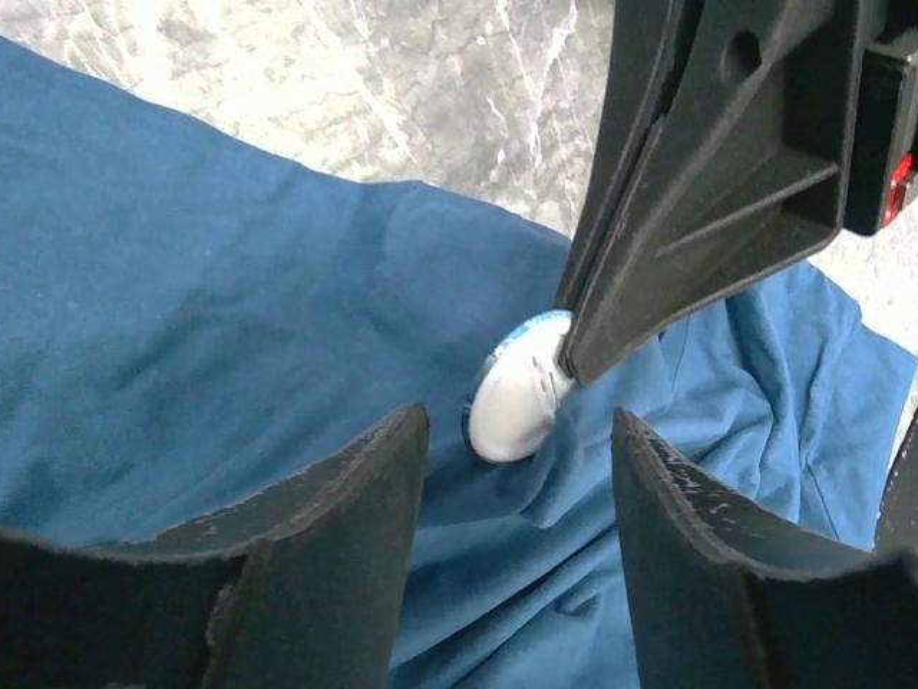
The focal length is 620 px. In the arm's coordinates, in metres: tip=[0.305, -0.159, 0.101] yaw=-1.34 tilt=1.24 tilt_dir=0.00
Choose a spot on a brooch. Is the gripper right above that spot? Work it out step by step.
Brooch: pixel (519, 406)
Going straight down, the gripper lands at: (518, 420)
Gap right in the picture ≈ 0.000 m
Gap up in the picture ≈ 0.003 m
Picture right, in the arm's axes = (cos(yaw), sin(yaw)) = (cos(-1.34), sin(-1.34)) = (0.229, -0.973)
Picture up, in the arm's axes = (-sin(yaw), cos(yaw)) = (0.973, 0.229)
Move = gap right * picture right + gap up * picture up = 0.000 * (0.229, -0.973) + 0.003 * (0.973, 0.229) = (0.003, 0.001) m
Goal = tip + move = (0.305, -0.159) + (0.003, 0.001) = (0.308, -0.158) m
Distance to move = sqrt(0.003^2 + 0.001^2) = 0.003 m
Lined up (within 0.02 m)? 0.003 < 0.02, so yes
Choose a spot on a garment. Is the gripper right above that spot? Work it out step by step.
Garment: pixel (152, 289)
Going straight down, the gripper lands at: (518, 420)
Gap right in the picture ≈ -0.079 m
Gap up in the picture ≈ 0.043 m
Picture right, in the arm's axes = (cos(yaw), sin(yaw)) = (cos(-1.34), sin(-1.34)) = (0.229, -0.973)
Picture up, in the arm's axes = (-sin(yaw), cos(yaw)) = (0.973, 0.229)
Move = gap right * picture right + gap up * picture up = -0.079 * (0.229, -0.973) + 0.043 * (0.973, 0.229) = (0.024, 0.087) m
Goal = tip + move = (0.305, -0.159) + (0.024, 0.087) = (0.329, -0.072) m
Distance to move = sqrt(0.024^2 + 0.087^2) = 0.090 m
Lined up (within 0.02 m)? 0.090 >= 0.02, so no
